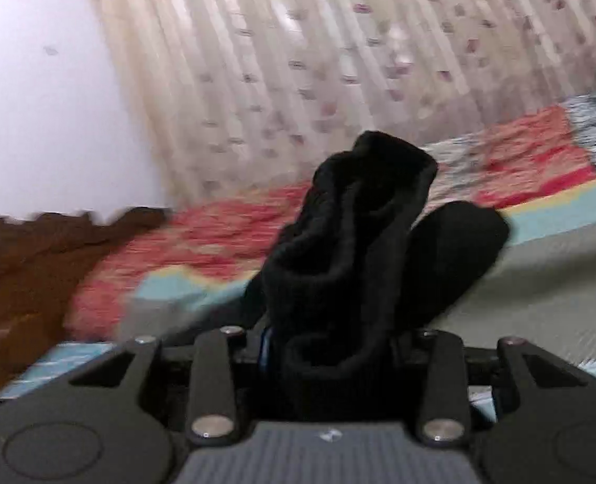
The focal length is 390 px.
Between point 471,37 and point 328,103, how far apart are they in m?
0.497

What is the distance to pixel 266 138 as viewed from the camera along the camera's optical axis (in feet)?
4.436

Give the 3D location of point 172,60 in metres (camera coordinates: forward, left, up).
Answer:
(1.374, 0.509, 0.705)

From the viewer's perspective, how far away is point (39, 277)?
3.331 feet

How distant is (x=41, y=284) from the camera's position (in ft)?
3.323

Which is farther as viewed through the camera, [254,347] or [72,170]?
[72,170]

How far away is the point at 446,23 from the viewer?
3.134 feet

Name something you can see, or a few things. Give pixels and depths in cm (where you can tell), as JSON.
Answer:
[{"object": "brown cloth", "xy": [16, 257], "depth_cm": 97.9}, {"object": "pants", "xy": [356, 242]}]

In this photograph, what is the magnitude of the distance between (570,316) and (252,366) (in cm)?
44.5

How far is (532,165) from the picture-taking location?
65.8 centimetres

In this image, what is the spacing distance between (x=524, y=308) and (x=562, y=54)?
894 millimetres

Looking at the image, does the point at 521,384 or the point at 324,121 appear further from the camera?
the point at 324,121

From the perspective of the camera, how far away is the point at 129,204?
142.7cm

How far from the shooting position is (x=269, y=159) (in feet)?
4.529

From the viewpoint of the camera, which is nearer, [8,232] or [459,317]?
[459,317]

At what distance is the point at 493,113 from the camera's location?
1.024m

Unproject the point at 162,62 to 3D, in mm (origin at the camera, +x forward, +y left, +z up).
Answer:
(1394, 560, 712)

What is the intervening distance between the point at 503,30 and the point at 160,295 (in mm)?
1181
